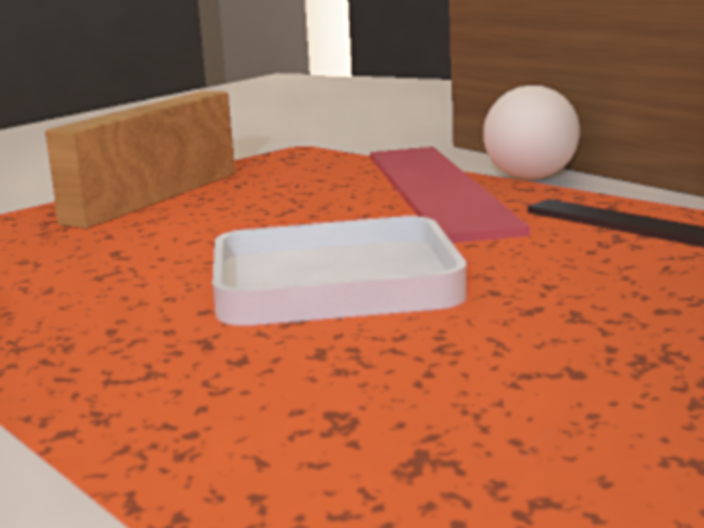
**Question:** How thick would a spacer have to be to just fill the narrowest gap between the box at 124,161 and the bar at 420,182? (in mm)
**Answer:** 68 mm.

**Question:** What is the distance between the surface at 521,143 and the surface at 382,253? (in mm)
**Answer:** 107 mm.

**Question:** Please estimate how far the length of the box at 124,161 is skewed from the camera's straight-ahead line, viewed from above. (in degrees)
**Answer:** 32°.

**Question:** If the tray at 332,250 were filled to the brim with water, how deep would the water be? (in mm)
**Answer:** 8 mm.

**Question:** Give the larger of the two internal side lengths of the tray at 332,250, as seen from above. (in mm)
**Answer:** 71 mm.

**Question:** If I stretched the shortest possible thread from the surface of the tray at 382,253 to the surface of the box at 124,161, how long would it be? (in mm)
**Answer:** 83 mm.

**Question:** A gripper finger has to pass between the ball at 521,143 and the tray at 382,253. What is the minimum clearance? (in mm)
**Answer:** 85 mm.

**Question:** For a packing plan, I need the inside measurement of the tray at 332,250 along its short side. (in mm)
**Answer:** 60 mm.

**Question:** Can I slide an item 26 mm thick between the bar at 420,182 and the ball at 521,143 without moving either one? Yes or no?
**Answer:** No.

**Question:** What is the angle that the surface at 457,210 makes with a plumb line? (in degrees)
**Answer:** 90°.

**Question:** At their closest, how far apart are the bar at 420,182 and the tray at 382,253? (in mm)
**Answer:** 5 mm.

